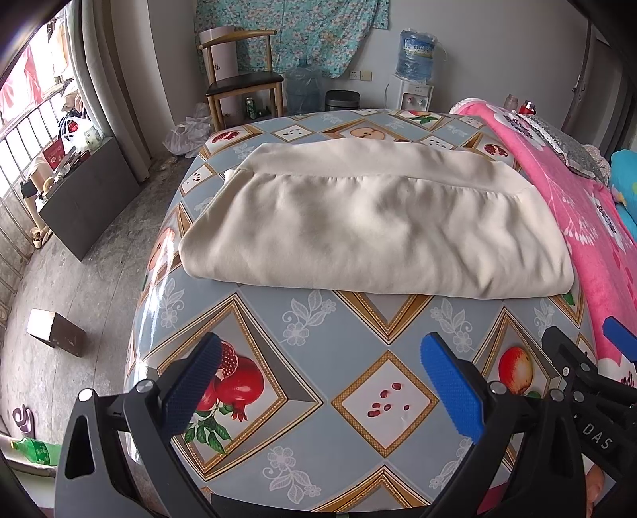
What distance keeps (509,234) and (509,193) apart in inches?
5.14

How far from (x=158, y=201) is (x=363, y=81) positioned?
1.615 metres

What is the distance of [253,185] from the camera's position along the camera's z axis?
0.289 meters

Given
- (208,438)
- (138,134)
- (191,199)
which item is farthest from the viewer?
(138,134)

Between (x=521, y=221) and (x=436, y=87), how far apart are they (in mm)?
1854

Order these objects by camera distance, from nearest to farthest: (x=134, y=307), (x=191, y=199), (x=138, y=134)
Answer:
(x=191, y=199)
(x=134, y=307)
(x=138, y=134)

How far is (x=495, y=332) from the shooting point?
188mm

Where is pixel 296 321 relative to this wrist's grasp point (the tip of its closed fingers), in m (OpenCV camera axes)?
(-0.019, 0.011, 0.078)

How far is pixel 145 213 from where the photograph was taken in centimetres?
98.0

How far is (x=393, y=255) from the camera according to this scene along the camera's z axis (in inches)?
8.44

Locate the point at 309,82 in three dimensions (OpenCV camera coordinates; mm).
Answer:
(-65, -1240, 1293)

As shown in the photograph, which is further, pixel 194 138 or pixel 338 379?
pixel 194 138

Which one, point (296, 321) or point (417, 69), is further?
point (417, 69)

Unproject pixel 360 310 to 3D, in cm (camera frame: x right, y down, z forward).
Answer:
(3.6, 3.7, 21.2)

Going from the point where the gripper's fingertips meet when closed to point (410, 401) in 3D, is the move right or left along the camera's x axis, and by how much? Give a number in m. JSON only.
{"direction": "right", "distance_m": 0.072}

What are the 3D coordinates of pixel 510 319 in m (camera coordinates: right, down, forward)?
(0.201, 0.054, 0.193)

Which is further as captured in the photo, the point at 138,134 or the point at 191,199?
the point at 138,134

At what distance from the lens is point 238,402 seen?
17.0cm

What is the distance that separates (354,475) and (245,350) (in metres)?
0.137

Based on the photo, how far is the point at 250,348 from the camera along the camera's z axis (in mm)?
196

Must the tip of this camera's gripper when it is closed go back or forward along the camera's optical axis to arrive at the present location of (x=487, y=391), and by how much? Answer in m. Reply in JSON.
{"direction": "back", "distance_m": 0.071}

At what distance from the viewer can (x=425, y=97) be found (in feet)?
4.309

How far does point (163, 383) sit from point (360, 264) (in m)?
0.182

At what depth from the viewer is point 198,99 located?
4.097 feet

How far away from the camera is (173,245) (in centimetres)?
27.0

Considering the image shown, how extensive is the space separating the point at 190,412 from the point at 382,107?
210.0 cm

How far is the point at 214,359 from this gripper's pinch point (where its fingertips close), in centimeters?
5.8
